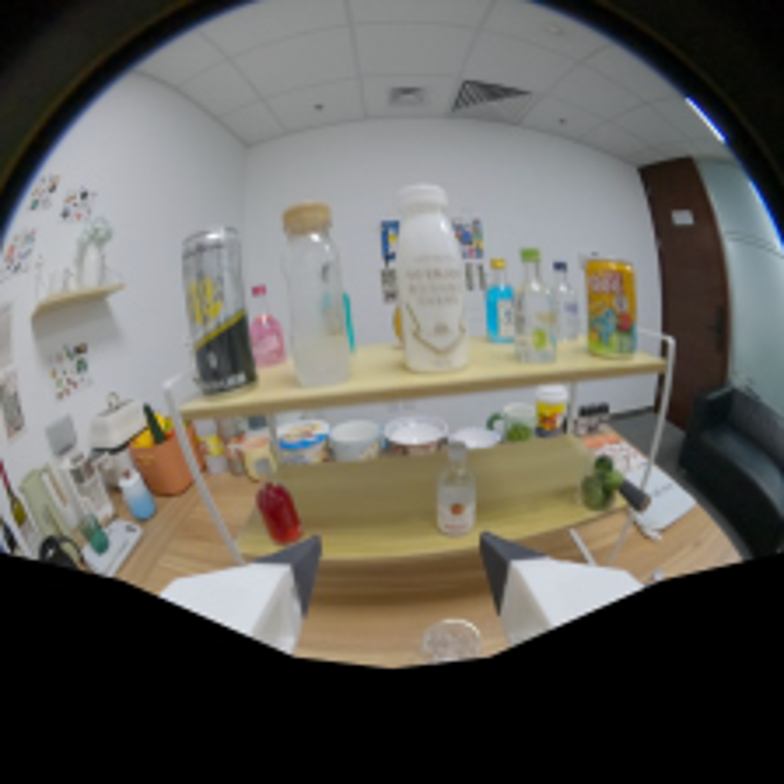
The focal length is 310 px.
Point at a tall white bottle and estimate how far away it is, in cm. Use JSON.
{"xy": [428, 278], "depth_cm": 20.8}
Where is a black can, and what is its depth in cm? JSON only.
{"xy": [218, 313], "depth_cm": 20.9}
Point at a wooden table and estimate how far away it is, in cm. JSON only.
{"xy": [376, 617], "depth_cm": 33.5}
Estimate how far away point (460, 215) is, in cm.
176.5
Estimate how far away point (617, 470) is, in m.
0.26
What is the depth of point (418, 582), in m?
0.39
